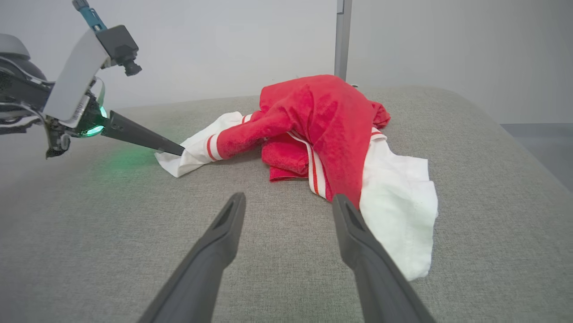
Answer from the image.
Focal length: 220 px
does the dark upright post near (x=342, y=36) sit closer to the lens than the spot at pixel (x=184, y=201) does No
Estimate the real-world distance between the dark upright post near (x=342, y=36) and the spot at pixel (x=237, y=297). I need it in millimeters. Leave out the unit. 605
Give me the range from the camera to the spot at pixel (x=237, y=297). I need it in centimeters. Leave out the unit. 17.7
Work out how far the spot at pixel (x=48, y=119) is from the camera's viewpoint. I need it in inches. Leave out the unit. 7.8
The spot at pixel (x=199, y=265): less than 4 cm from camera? No
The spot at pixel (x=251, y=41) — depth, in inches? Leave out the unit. 22.2
